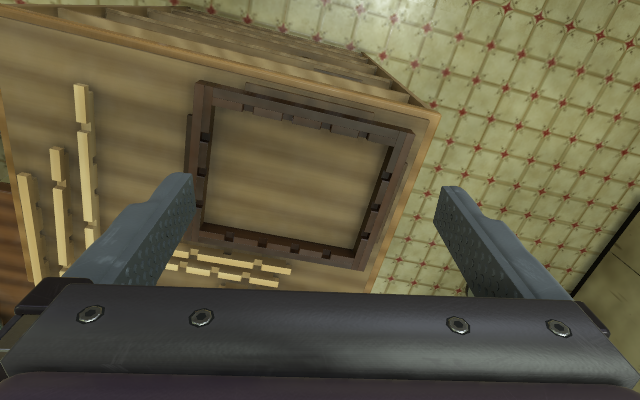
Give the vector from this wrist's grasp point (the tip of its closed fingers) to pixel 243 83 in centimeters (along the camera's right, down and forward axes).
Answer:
(-9.6, -14.6, 28.6)

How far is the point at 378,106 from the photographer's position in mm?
477

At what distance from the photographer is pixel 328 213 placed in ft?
1.782

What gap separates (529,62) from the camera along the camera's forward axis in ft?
3.993

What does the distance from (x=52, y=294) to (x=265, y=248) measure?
46.2 cm

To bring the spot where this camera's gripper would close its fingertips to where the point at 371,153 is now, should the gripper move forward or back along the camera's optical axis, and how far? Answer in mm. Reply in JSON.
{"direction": "forward", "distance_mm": 335}

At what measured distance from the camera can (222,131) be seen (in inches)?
18.85

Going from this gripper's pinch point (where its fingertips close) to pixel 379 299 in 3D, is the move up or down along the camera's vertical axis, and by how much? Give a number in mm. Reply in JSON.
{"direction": "down", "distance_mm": 22}

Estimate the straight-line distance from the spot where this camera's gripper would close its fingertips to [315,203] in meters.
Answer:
0.371

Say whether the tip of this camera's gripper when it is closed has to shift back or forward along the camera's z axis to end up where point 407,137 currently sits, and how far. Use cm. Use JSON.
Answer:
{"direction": "forward", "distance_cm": 30.0}

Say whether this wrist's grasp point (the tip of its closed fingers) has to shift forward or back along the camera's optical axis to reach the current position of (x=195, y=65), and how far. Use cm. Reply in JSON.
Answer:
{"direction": "forward", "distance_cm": 27.5}

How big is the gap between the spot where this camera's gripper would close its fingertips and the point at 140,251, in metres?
0.079

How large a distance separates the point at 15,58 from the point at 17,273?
1.623 ft

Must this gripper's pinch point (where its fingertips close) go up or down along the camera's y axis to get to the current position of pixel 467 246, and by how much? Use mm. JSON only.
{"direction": "down", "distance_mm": 18}

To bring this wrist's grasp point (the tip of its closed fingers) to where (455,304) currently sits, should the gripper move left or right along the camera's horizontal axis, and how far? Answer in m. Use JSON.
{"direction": "right", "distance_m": 0.030}

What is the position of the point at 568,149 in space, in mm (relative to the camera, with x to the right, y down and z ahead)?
(957, -194, 1372)

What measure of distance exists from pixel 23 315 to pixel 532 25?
145.1 cm

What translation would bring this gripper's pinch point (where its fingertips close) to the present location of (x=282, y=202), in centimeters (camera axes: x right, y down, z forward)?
(-5.5, 0.4, 36.8)

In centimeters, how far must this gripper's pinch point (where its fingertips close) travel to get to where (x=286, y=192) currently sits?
36.4

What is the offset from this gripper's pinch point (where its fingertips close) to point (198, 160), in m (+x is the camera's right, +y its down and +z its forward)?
(-0.160, -0.052, 0.308)
